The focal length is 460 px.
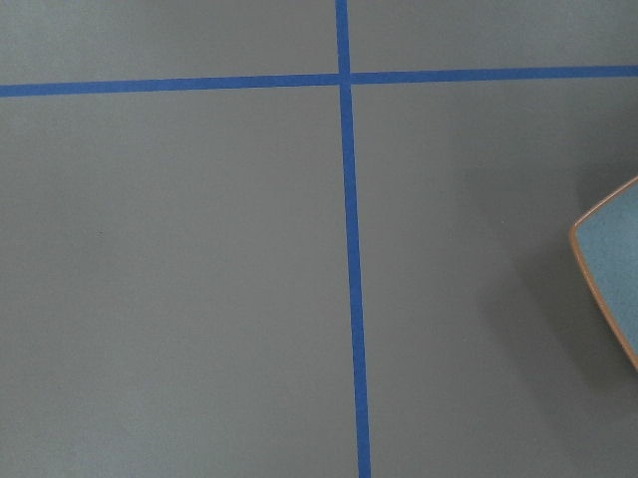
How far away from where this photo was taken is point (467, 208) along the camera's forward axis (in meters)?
0.389

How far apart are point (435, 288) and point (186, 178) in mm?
226

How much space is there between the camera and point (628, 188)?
1.100 feet

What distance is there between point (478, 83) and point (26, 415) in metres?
0.464

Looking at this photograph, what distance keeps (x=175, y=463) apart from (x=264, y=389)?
0.299 ft

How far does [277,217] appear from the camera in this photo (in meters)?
0.385

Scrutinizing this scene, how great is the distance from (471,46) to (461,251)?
0.584ft

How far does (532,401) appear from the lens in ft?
1.247

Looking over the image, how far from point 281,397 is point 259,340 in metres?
0.050

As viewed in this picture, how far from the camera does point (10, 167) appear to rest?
0.382m

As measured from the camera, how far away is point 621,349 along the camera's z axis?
1.262 feet

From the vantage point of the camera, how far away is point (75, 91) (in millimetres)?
387

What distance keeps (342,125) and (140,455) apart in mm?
316

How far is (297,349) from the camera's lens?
14.89 inches

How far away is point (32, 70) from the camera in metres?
0.388

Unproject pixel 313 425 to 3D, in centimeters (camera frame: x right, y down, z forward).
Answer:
(-0.4, 15.0, 37.5)

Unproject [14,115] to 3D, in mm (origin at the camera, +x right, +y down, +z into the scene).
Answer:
(-255, -106, 385)

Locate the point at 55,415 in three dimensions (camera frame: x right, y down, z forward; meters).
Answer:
(-0.212, 0.141, 0.370)
